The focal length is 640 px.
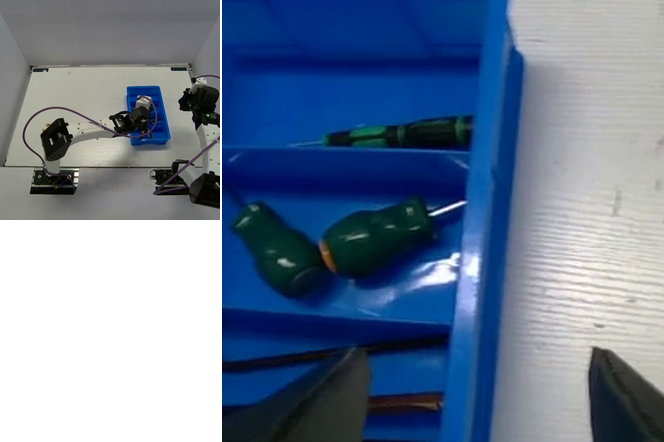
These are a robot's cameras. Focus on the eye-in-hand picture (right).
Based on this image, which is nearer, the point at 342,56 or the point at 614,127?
the point at 614,127

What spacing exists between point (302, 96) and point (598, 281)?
8.35 inches

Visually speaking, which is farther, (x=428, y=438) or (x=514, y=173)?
(x=514, y=173)

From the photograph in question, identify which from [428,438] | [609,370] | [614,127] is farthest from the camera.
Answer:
[614,127]

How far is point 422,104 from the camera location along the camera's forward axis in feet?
1.276

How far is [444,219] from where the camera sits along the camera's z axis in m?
0.365

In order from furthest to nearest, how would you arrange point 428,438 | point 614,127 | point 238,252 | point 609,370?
point 238,252, point 614,127, point 428,438, point 609,370

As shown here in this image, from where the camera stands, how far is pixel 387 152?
1.066 ft

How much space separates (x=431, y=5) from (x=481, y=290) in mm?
155

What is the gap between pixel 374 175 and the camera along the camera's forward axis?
0.353 m

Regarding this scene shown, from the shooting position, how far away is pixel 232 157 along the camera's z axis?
36.3cm

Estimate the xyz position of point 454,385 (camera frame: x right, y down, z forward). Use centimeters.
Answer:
(0.5, 6.8, 25.9)

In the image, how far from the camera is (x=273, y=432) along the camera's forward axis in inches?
3.63

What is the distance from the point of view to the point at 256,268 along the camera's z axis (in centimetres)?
35.7

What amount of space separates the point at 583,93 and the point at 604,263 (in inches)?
3.93

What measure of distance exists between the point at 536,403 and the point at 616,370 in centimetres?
21.8

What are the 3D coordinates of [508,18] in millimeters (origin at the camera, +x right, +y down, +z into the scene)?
(30, -91, 301)

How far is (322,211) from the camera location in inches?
15.11

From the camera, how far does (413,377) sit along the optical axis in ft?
1.136

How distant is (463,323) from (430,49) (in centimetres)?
18.1

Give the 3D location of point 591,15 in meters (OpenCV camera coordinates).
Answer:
(0.088, -0.120, 0.381)

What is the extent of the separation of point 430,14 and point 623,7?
0.385ft

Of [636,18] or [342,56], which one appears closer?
[636,18]
